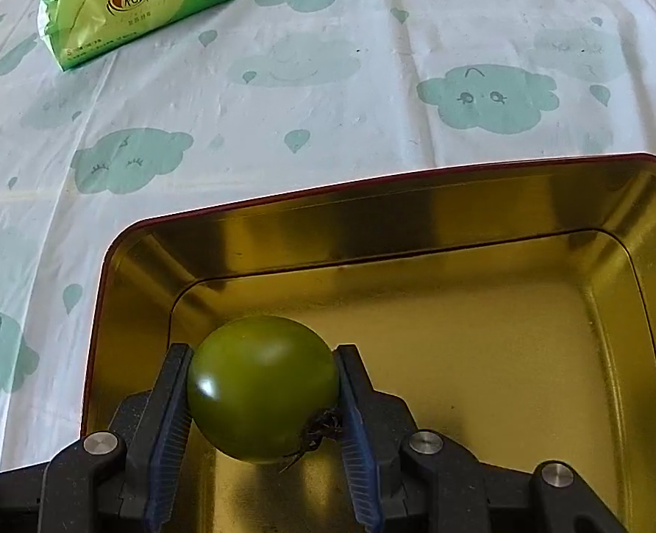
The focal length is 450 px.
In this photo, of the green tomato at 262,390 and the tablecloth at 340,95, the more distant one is the tablecloth.
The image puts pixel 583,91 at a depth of 7 inches.
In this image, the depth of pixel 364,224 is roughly 5 inches.
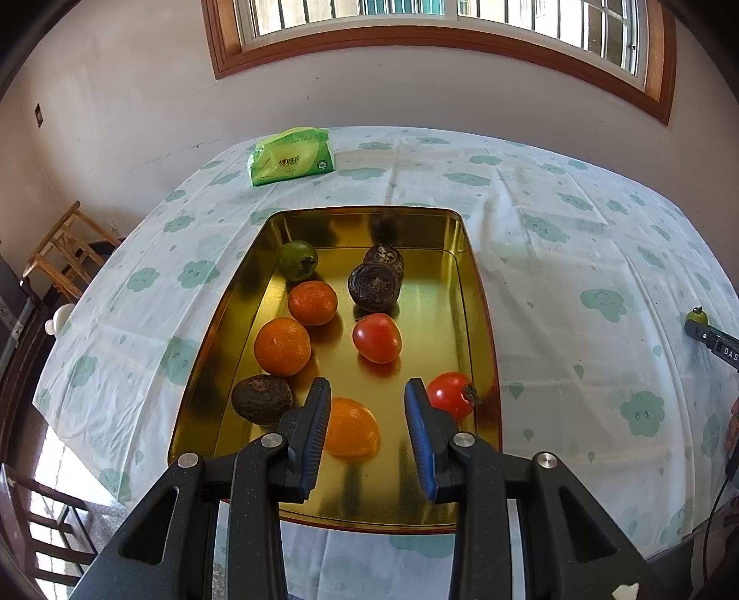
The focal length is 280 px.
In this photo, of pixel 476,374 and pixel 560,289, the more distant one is pixel 560,289.
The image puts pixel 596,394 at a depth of 6 inches.
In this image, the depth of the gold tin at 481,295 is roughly 7 inches.
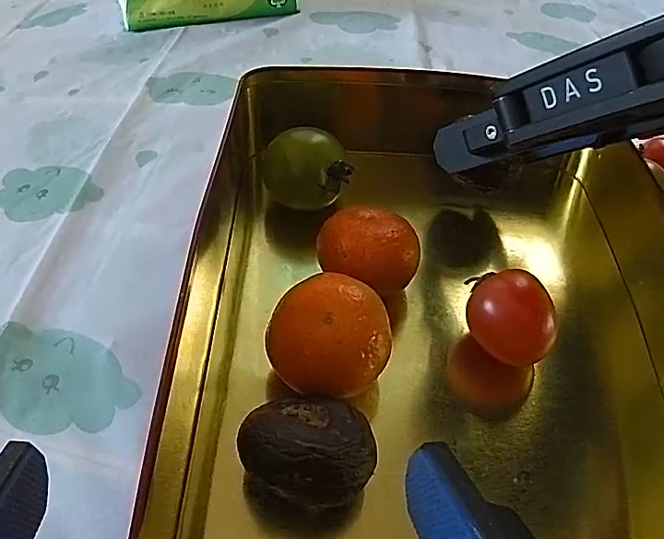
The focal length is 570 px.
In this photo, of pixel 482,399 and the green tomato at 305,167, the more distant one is the green tomato at 305,167.
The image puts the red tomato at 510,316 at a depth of 7 inches.
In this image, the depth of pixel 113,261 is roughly 9 inches.
